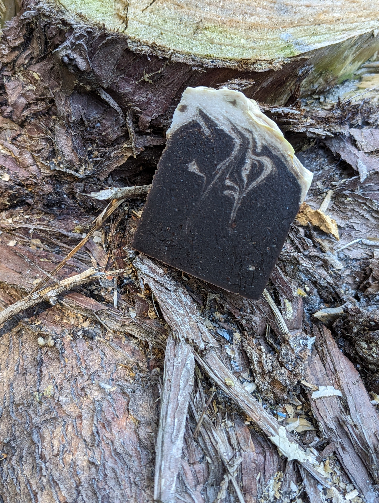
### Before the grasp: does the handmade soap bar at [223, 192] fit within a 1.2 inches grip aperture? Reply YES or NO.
NO

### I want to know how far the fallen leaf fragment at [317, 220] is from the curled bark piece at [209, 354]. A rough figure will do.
They're about 3 inches apart.

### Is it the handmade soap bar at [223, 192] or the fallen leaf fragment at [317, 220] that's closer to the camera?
The handmade soap bar is nearer the lens.

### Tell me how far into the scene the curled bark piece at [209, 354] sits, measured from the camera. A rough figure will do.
Somewhere near 5 inches.

